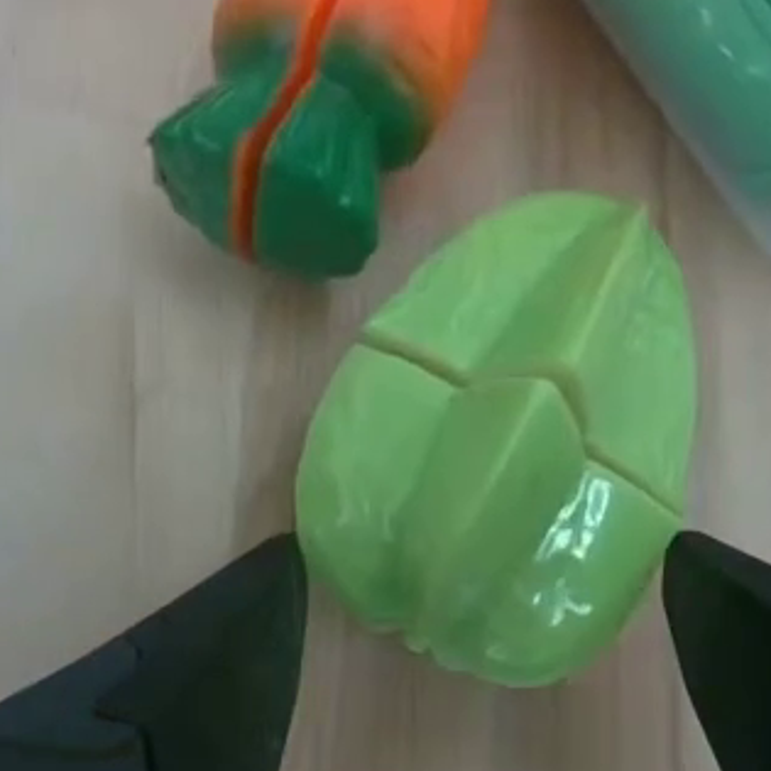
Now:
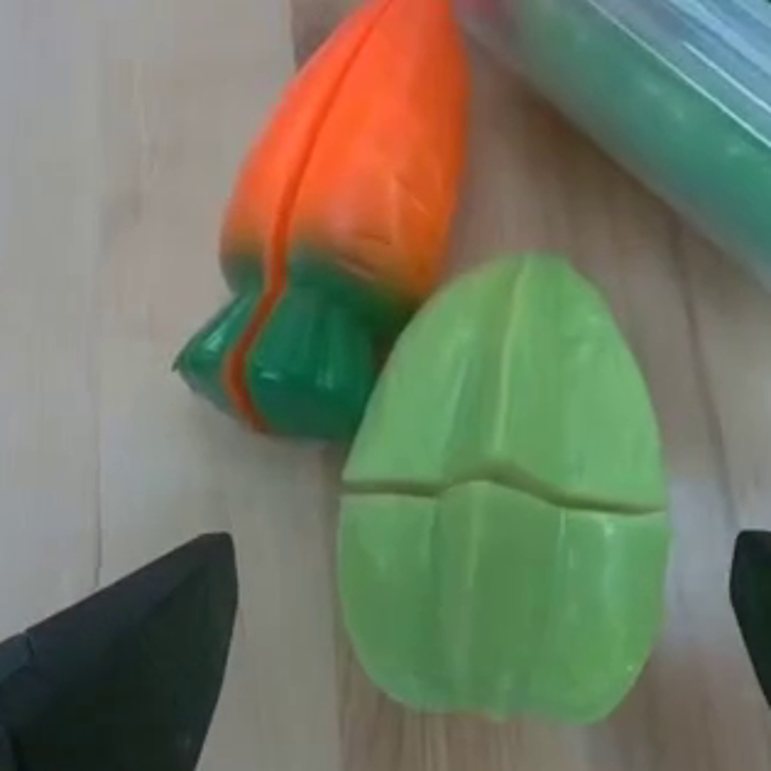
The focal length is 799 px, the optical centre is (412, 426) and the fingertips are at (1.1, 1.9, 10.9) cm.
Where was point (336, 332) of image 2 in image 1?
[358, 142]
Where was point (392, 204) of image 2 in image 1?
[448, 12]
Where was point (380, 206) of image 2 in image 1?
[438, 11]
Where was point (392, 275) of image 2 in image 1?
[427, 94]
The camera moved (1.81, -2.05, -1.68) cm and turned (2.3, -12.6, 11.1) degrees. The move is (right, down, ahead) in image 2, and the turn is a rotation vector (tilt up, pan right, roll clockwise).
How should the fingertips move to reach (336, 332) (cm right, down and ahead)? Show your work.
Same point in image 1: (358, 142)
Lens distortion: small
Without the rotation = (358, 142) rotated by (-2.3, 12.6, -11.1) degrees = (483, 176)
Parallax in y = 176 - 332 = -156 px
Pixels from centre = 176 - 426 = -250 px
Depth = (focal length × move down - pixels from centre × move ahead) / parallax = (799 × (-2.05) - (-250) × (-1.68)) / (-156) = (-1637.95 - 420) / (-156) = -2057.95 / (-156) = 13.2 cm
Right of the camera = (x - centre x) × depth / focal length = (336 - 412) × 13.2 / 799 = -1.3 cm
Down from the camera = (y - centre y) × depth / focal length = (332 - 426) × 13.2 / 799 = -1.6 cm
From the fingertips = (right, down, depth) - fingertips = (-1.3, -1.6, 13.2) - (1.1, 1.9, 10.9) = (-2.4, -3.5, 2.3) cm
Between the fingers? no
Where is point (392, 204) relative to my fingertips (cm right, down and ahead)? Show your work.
Same point in image 1: (448, 12)
Lens distortion: small
Without the rotation = (448, 12) rotated by (-2.3, 12.6, -11.1) degrees = (546, 27)
Parallax in y = 27 - 204 = -177 px
Pixels from centre = 27 - 426 = -399 px
Depth = (focal length × move down - pixels from centre × move ahead) / parallax = (799 × (-2.05) - (-399) × (-1.68)) / (-177) = (-1637.95 - 670.32) / (-177) = -2308.27 / (-177) = 13.0 cm
Right of the camera = (x - centre x) × depth / focal length = (392 - 412) × 13.0 / 799 = -0.3 cm
Down from the camera = (y - centre y) × depth / focal length = (204 - 426) × 13.0 / 799 = -3.6 cm
From the fingertips = (right, down, depth) - fingertips = (-0.3, -3.6, 13.0) - (1.1, 1.9, 10.9) = (-1.4, -5.5, 2.1) cm
Between the fingers? no
